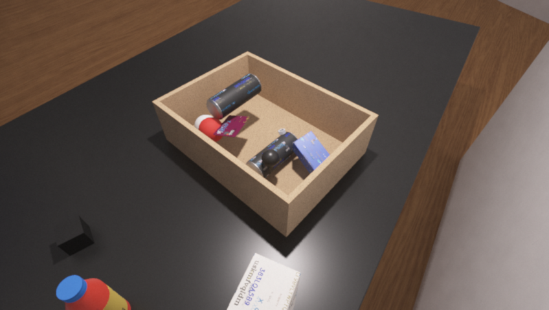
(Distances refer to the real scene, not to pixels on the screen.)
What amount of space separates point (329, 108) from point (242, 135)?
230 millimetres

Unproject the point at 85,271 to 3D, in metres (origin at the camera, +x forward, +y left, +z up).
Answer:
(0.521, 0.338, -0.209)

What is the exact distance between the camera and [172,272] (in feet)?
1.71

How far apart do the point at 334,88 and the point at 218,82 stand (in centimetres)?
35.5

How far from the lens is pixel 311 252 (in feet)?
1.79

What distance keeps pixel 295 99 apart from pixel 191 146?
29.5cm

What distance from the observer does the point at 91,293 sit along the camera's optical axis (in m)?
0.39

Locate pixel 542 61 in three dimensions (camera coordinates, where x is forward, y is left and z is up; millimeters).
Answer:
(1053, -967, 340)

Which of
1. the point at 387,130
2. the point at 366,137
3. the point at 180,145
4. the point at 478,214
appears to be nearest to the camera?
the point at 366,137

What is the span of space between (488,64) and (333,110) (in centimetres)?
228.2

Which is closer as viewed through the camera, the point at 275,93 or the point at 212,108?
the point at 212,108

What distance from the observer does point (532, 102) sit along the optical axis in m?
0.94

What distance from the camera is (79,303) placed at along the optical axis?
1.234 ft

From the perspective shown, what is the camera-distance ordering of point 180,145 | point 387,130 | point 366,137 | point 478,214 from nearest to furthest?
point 366,137, point 180,145, point 387,130, point 478,214

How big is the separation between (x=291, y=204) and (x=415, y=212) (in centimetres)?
113.1

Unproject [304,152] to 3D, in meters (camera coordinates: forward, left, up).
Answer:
(0.615, -0.064, 0.006)

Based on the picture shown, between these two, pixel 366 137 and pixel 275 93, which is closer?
pixel 366 137

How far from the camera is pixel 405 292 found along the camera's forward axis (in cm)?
115.1

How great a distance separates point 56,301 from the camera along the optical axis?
48.7 cm

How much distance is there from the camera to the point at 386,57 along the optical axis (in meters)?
1.01

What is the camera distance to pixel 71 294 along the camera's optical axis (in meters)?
0.36

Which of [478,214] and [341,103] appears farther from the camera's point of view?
[478,214]

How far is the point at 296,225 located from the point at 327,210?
0.08 m
